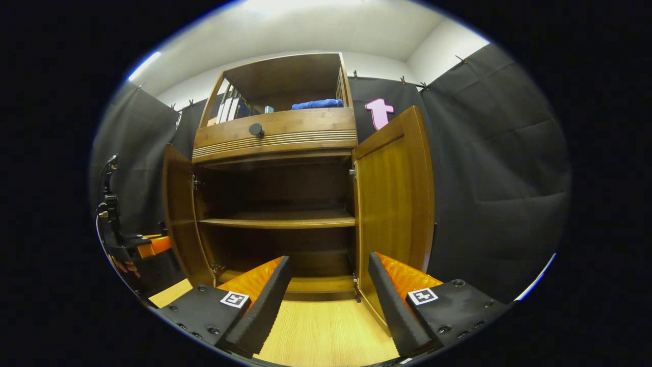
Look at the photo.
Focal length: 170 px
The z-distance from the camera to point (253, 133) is 428 mm.
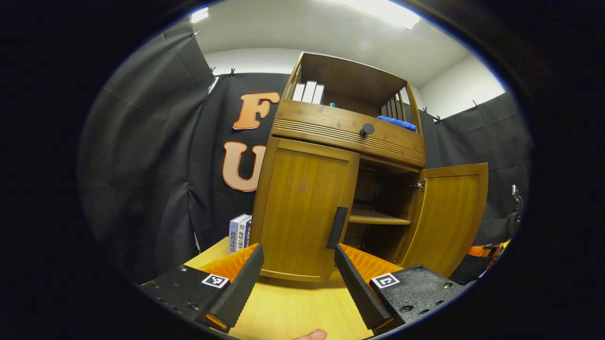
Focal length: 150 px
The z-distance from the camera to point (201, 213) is 809 mm.
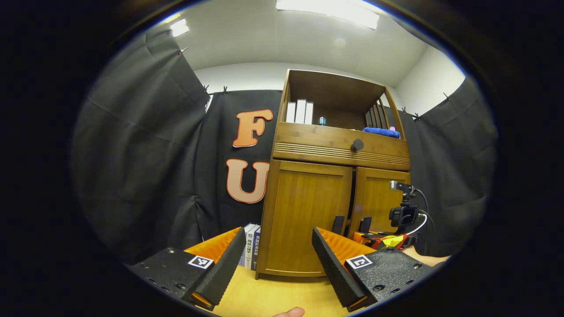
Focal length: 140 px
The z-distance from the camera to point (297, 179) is 451 mm.
